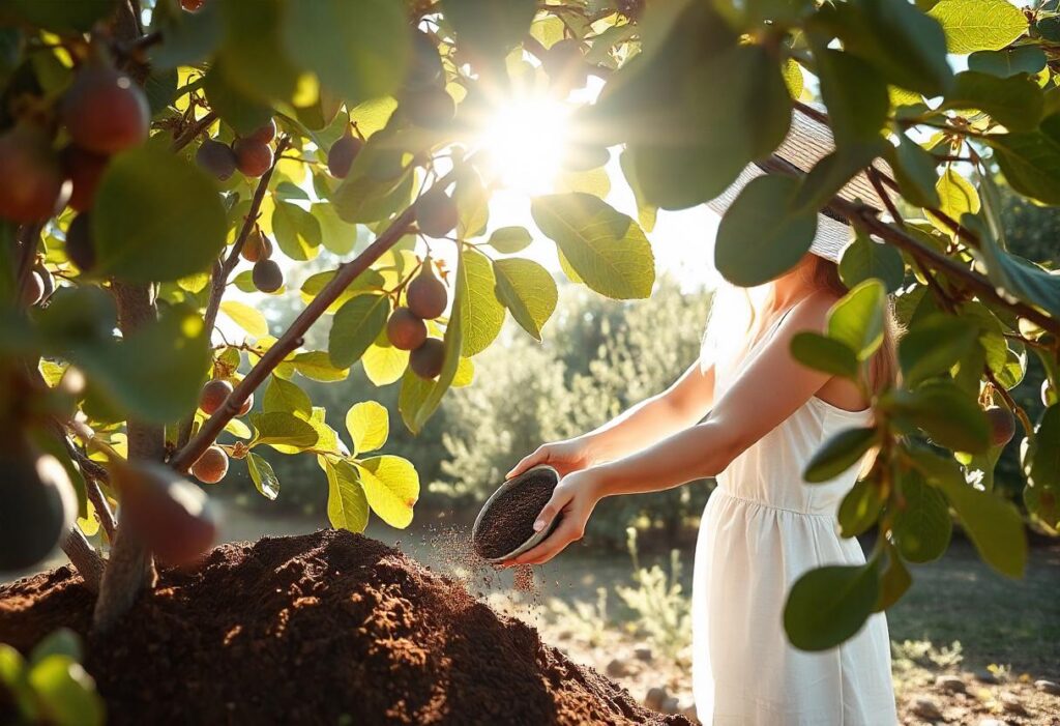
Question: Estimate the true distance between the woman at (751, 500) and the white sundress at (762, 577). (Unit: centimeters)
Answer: 15.5 cm.

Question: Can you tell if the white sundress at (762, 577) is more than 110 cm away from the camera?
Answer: Yes.

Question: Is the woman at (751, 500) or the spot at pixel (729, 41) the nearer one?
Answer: The spot at pixel (729, 41).

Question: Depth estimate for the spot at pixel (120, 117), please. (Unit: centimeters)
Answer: 104.5 cm.

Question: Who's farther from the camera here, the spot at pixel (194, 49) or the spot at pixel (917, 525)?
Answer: The spot at pixel (917, 525).

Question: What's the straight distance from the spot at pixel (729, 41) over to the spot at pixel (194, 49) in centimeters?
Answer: 42.7 cm.

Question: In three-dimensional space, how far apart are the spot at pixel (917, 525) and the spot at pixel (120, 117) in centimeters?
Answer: 81.0 cm.

